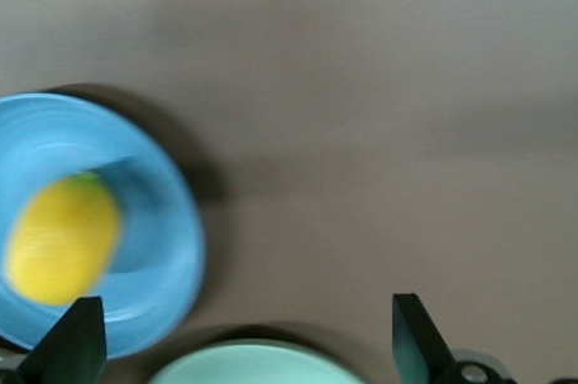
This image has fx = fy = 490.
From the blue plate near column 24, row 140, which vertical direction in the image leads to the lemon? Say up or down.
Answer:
Down.
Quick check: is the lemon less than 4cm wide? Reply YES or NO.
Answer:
NO.
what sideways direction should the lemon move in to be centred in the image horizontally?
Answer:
Right.
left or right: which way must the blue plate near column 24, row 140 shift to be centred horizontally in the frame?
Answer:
Right.
